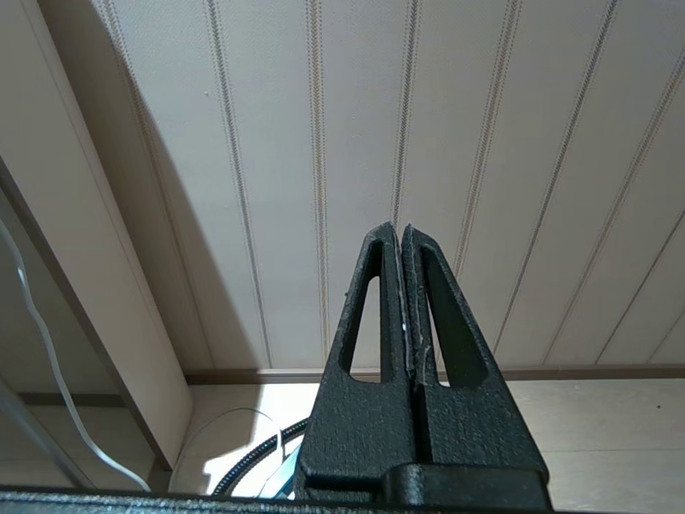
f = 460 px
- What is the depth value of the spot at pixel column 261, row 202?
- The camera is separated from the spot at pixel column 261, row 202 by 56.6 centimetres.
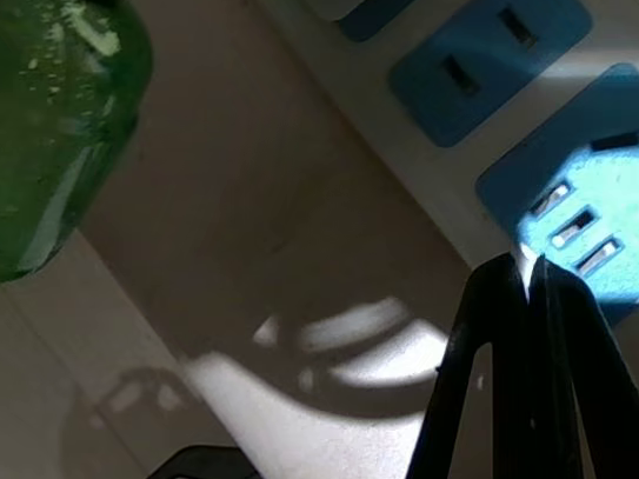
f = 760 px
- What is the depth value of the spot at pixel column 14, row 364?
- The camera is separated from the spot at pixel column 14, row 364 by 108.9 centimetres.
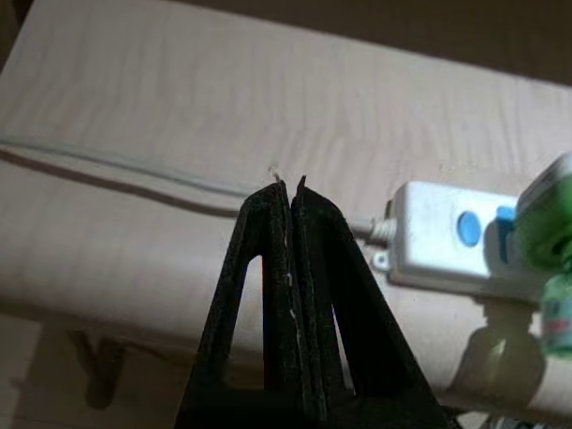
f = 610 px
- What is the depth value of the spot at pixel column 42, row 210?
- The camera is separated from the spot at pixel column 42, row 210 by 28.1 centimetres.
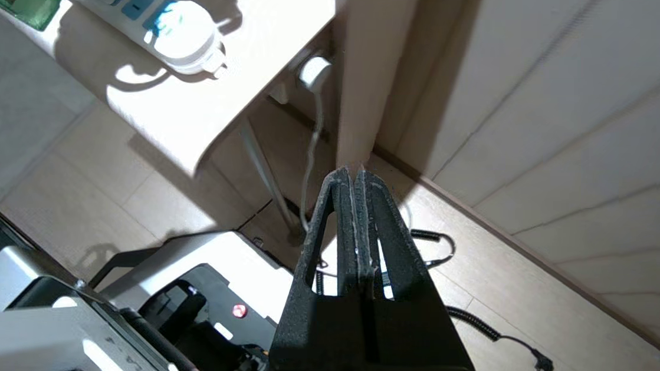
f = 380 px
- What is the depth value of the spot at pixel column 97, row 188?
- The camera is separated from the spot at pixel column 97, row 188 by 118.0 centimetres.
